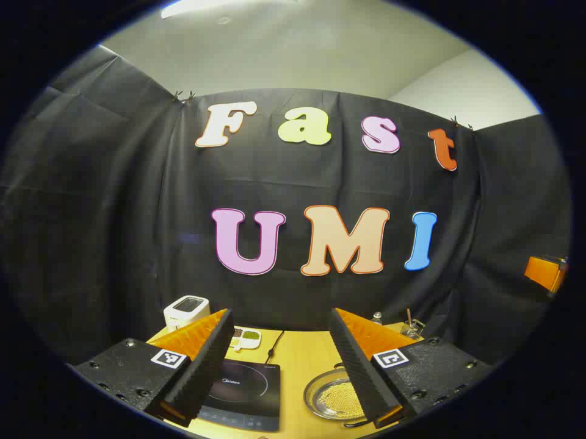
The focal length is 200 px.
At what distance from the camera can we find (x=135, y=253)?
0.61 metres

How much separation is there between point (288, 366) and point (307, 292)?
33.6cm

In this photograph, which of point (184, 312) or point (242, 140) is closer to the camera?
point (184, 312)

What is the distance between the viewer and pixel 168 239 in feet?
2.30

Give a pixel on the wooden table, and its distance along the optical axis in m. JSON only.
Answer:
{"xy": [307, 360], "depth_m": 0.501}

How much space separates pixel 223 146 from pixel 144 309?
0.91m

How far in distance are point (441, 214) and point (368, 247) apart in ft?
1.45

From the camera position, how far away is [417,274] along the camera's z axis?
728mm

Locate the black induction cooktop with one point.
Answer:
[246,391]

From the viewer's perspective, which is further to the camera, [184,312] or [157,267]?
[157,267]

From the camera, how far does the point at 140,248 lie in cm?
63.6

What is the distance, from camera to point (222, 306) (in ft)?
2.32

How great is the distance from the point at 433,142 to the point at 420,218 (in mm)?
501

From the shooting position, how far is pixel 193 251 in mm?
710

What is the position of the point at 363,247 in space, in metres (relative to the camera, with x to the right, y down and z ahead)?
(0.271, 0.119, 0.705)

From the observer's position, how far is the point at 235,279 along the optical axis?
709mm

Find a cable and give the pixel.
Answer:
[271,350]

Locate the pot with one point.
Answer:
[332, 399]

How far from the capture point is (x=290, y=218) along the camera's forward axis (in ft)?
2.35

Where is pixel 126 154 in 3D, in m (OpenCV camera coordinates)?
(-0.655, -0.302, 0.517)

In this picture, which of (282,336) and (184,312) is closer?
(184,312)
